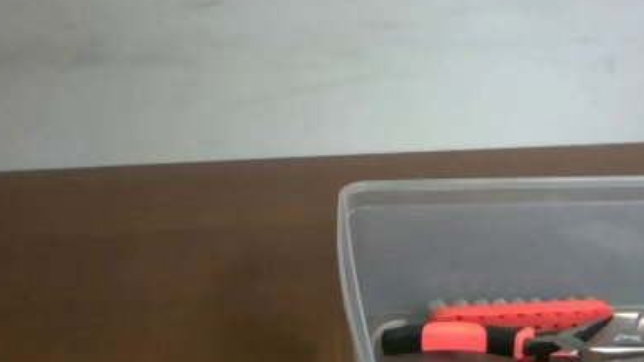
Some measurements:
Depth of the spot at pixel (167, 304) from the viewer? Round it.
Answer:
Close to 39 centimeters.
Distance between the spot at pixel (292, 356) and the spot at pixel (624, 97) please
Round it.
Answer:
It comes to 53 centimeters.
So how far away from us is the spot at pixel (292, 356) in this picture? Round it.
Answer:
34 centimeters.
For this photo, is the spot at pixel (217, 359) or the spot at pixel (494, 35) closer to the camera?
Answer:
Looks like the spot at pixel (217, 359).
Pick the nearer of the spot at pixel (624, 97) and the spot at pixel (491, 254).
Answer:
It's the spot at pixel (491, 254).
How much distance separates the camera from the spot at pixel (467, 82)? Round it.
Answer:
About 63 centimeters from the camera.
